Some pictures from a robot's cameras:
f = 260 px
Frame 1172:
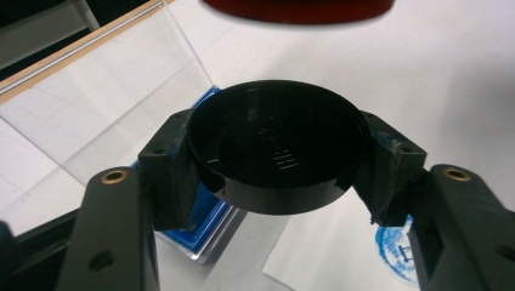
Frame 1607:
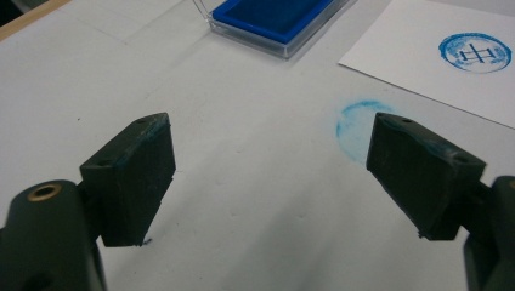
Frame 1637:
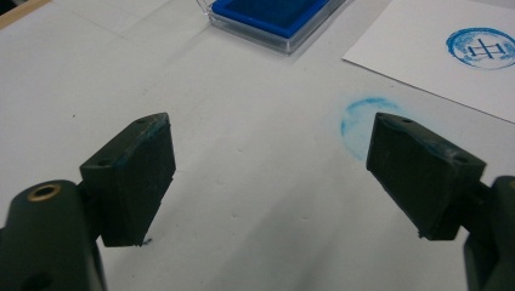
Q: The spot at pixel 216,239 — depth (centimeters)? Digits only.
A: 13.4
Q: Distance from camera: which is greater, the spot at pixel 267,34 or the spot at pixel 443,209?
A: spot at pixel 267,34
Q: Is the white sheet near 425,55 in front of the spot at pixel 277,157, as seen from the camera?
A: Nope.
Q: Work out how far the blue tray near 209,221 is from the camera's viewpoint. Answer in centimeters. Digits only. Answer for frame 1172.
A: 16.6
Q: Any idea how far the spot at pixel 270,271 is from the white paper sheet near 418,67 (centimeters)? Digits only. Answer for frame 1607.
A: 16.6
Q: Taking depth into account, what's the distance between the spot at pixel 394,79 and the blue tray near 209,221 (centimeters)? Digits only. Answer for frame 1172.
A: 22.7
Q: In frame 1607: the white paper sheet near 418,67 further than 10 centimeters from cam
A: Yep.
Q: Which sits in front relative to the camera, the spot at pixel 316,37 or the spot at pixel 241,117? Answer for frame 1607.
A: spot at pixel 241,117
